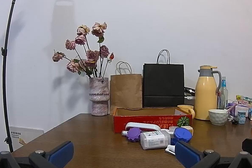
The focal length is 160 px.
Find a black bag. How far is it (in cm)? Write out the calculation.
Pixel: (163, 85)
Edges: (142, 79), (184, 78)
Apparent size = √((184 - 142)² + (79 - 78)²) = 42 px
Real size ≈ 26.2 cm
Depth = focal length · real size / apparent size = 160 · 26.2 / 42 = 99.8 cm
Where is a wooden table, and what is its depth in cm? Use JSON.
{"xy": [104, 152], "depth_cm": 45.1}
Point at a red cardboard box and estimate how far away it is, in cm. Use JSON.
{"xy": [139, 119], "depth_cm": 63.6}
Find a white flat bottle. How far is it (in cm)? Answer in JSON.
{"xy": [154, 140], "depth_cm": 46.0}
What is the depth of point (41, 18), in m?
1.06
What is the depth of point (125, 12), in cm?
101.6
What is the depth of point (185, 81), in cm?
104.3
